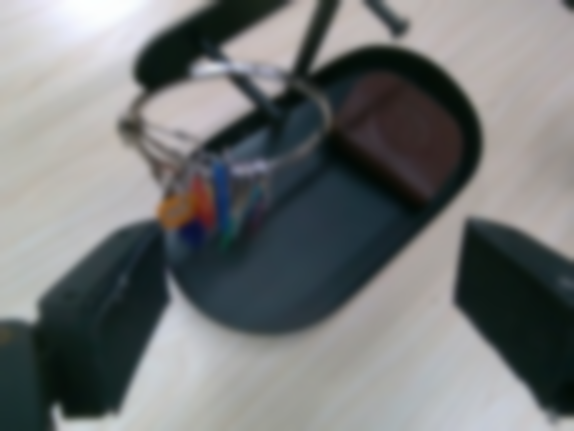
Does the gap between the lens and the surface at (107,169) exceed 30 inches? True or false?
false
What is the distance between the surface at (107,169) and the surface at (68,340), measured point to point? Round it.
10 inches
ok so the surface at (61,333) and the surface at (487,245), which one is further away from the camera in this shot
the surface at (487,245)
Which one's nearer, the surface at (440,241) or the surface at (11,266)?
the surface at (11,266)
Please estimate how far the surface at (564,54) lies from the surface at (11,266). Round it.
22 inches
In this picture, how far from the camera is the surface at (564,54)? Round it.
17 inches
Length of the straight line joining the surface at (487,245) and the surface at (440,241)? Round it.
10 inches
